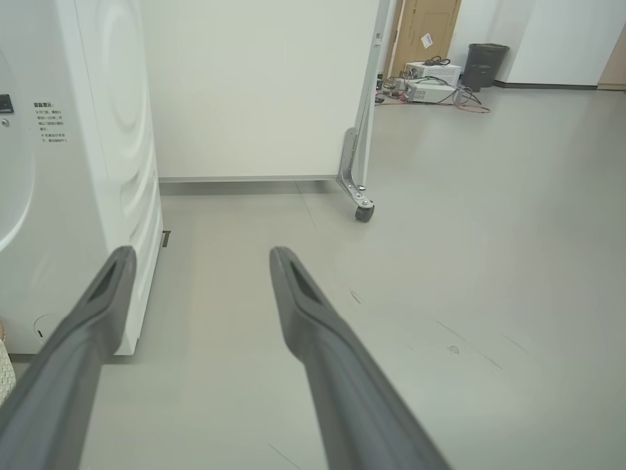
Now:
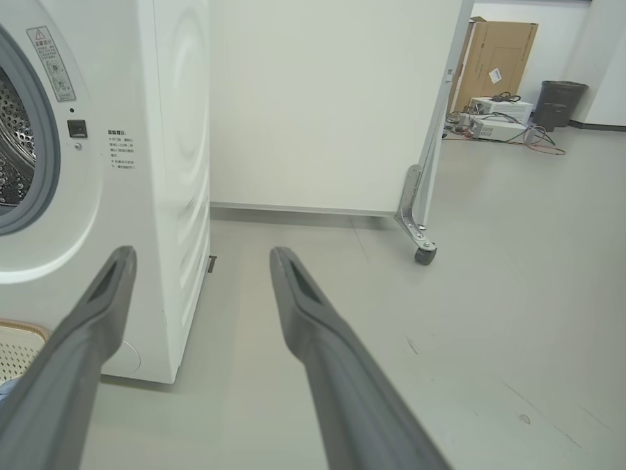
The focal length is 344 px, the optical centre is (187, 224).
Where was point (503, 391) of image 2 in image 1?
[434, 328]
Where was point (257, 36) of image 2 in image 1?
[193, 6]
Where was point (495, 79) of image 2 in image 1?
[427, 44]
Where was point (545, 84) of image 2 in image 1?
[472, 47]
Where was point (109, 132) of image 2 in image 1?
[35, 105]
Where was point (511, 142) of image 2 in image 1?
[442, 103]
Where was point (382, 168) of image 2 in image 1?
[322, 133]
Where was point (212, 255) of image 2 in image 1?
[166, 230]
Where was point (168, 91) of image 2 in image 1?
[96, 62]
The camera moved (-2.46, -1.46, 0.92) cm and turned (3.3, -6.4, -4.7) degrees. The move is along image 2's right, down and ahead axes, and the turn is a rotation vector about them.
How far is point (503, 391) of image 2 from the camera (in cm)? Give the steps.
Match in image 1: (434, 328)
Lens distortion: too large to triangulate
Depth by eye ≈ 57.6 cm
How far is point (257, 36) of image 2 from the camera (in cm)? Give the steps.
Match in image 1: (193, 6)
Lens distortion: small
With the camera's turn undone = (193, 6) rotated by (-3.3, 6.4, 4.7) degrees = (248, 33)
Parallax in x = 248 - 257 = -9 px, too small to triangulate
Depth by eye ≈ 87.4 cm
